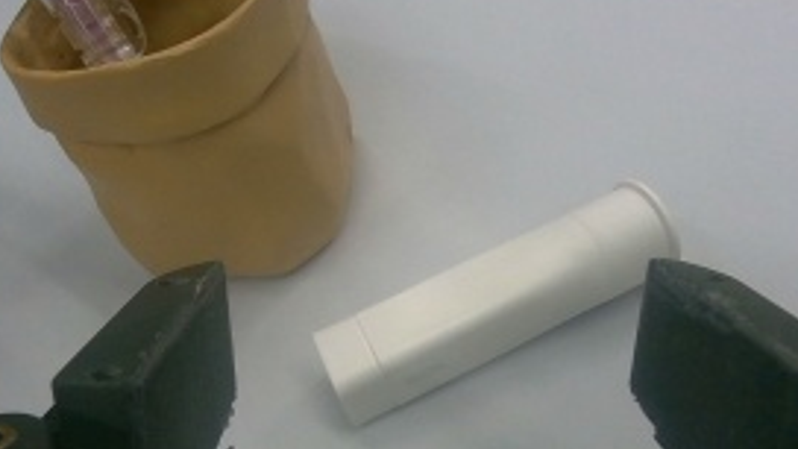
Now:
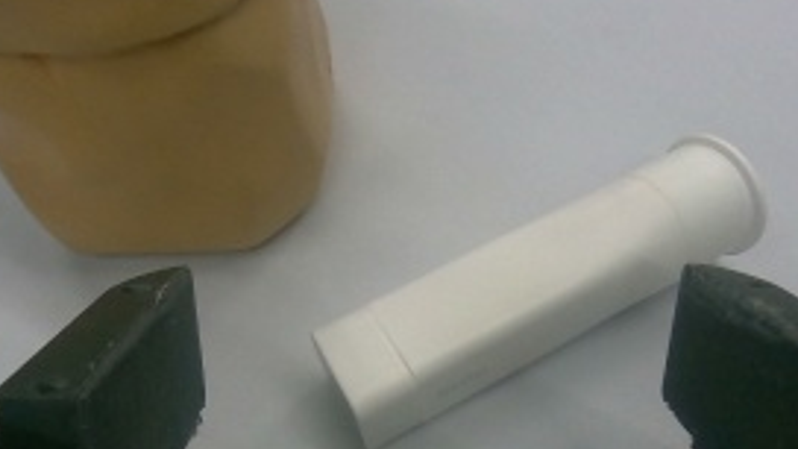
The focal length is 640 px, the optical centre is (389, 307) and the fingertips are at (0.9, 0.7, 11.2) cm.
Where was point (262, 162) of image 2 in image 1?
[287, 209]
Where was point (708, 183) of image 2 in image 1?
[626, 220]
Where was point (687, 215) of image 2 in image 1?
[607, 246]
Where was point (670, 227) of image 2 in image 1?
[592, 255]
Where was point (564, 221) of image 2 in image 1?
[510, 250]
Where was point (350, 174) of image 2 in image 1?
[367, 212]
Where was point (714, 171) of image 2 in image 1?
[632, 211]
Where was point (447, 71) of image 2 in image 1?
[453, 127]
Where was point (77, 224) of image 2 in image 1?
[157, 258]
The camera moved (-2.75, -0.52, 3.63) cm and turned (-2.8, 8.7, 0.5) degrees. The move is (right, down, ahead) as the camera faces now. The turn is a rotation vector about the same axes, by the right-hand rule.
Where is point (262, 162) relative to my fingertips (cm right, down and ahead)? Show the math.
Same point in image 1: (287, 209)
Lens distortion: small
Corrected for the turn = (287, 209) rotated by (2.8, -8.7, -0.5) degrees = (182, 174)
Disparity in x = 182 - 262 = -80 px
Pixels from centre = 182 - 389 = -207 px
Depth = (focal length * move right - pixels from centre * move ahead) / disparity = (640 * (-2.75) - (-207) * 3.63) / (-80) = (-1760 - (-751.41)) / (-80) = -1008.59 / (-80) = 12.6 cm
Right of the camera = (x - centre x) * depth / focal length = (262 - 389) * 12.6 / 640 = -2.5 cm
Down from the camera = (y - centre y) * depth / focal length = (162 - 307) * 12.6 / 640 = -2.9 cm
From the fingertips = (right, down, depth) - fingertips = (-2.5, -2.9, 12.6) - (0.9, 0.7, 11.2) = (-3.4, -3.6, 1.4) cm
Between the fingers? no
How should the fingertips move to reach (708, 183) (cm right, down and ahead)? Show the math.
Same point in image 1: (626, 220)
Lens distortion: small
Corrected for the turn = (626, 220) rotated by (2.8, -8.7, -0.5) degrees = (521, 191)
Disparity in x = 521 - 708 = -187 px
Pixels from centre = 521 - 389 = 132 px
Depth = (focal length * move right - pixels from centre * move ahead) / disparity = (640 * (-2.75) - 132 * 3.63) / (-187) = (-1760 - 479.16) / (-187) = -2239.16 / (-187) = 12.0 cm
Right of the camera = (x - centre x) * depth / focal length = (708 - 389) * 12.0 / 640 = 6.0 cm
Down from the camera = (y - centre y) * depth / focal length = (183 - 307) * 12.0 / 640 = -2.3 cm
From the fingertips = (right, down, depth) - fingertips = (6.0, -2.3, 12.0) - (0.9, 0.7, 11.2) = (5.1, -3.0, 0.8) cm
Between the fingers? no
